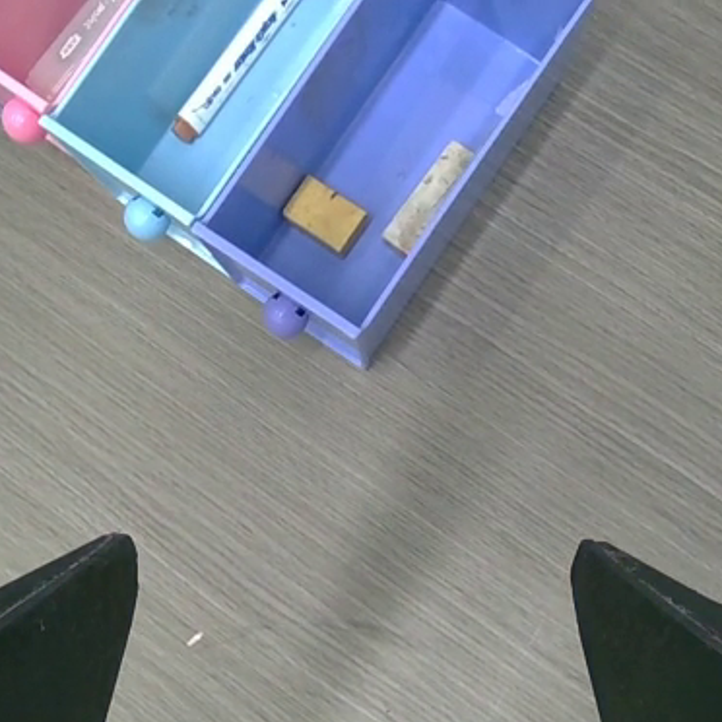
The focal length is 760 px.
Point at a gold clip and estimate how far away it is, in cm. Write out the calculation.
Pixel: (325, 214)
Edge pixels: (295, 195), (357, 236)
Apparent span = √((357 - 295)² + (236 - 195)²) = 74 px
Physical span ≈ 3.3 cm
Depth = focal length · physical span / apparent span = 760 · 3.3 / 74 = 33.9 cm
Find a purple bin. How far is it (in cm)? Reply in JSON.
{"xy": [410, 164], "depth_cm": 35.1}
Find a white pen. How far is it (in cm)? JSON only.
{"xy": [233, 66], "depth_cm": 35.5}
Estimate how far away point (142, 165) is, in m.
0.363
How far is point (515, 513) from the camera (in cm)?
33.9
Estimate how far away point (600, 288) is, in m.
0.342
